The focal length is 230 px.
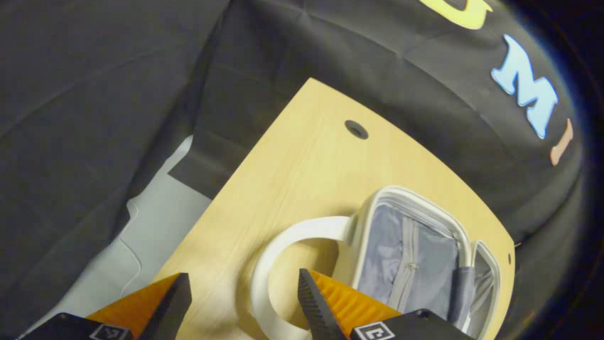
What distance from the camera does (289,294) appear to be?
0.700ft

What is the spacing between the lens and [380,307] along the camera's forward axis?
0.091 meters

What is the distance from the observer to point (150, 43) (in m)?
0.436

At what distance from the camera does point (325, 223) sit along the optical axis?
0.796ft

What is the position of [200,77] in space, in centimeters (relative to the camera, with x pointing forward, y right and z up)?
(78.3, -38.2, 43.3)

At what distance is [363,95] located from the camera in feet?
2.490

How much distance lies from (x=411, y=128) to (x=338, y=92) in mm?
350

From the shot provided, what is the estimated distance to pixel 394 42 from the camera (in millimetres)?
604

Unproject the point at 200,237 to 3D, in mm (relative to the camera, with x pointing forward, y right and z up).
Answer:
(213, -106, -82)

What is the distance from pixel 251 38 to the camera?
717 millimetres

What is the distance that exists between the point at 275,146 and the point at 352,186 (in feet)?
0.481

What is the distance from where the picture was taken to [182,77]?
2.197ft

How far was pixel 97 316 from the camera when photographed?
0.048 m

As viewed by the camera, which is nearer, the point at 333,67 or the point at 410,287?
the point at 410,287

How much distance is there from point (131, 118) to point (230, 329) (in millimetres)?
690

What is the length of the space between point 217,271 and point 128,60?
0.614m

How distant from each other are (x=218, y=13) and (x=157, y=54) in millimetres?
312

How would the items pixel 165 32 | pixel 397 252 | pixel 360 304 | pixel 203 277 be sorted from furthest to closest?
pixel 165 32
pixel 397 252
pixel 203 277
pixel 360 304

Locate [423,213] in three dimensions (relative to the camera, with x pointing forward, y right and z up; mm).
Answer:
(284, 177, -64)

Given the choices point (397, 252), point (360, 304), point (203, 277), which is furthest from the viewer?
point (397, 252)

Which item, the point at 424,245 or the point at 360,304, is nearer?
the point at 360,304

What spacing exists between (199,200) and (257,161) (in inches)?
30.64

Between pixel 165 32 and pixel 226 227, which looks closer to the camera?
pixel 226 227
